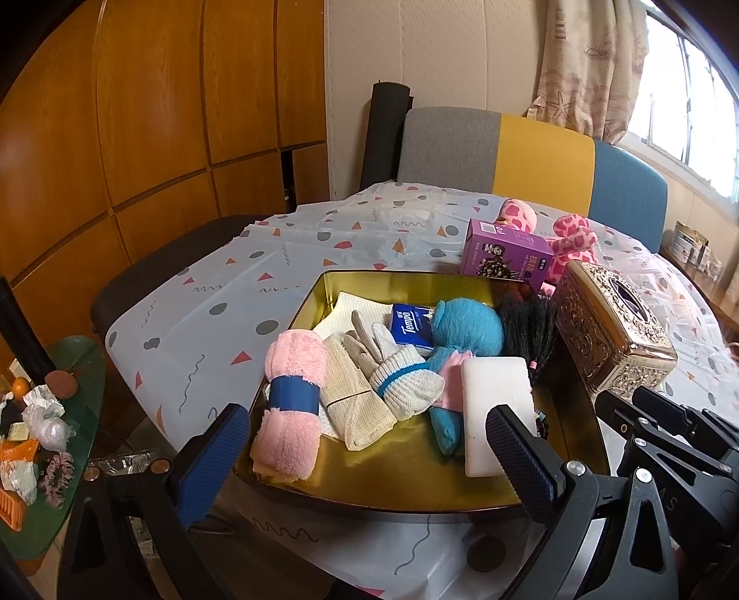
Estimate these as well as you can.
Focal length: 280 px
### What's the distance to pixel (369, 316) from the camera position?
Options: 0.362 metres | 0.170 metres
0.362 metres

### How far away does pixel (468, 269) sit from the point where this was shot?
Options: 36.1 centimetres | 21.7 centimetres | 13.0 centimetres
36.1 centimetres

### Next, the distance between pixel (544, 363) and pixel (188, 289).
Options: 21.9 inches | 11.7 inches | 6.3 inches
21.9 inches

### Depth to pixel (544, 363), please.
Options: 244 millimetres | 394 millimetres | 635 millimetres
244 millimetres

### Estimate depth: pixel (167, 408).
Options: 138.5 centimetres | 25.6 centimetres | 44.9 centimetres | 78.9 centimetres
25.6 centimetres

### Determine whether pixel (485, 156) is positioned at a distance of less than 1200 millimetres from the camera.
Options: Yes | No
Yes

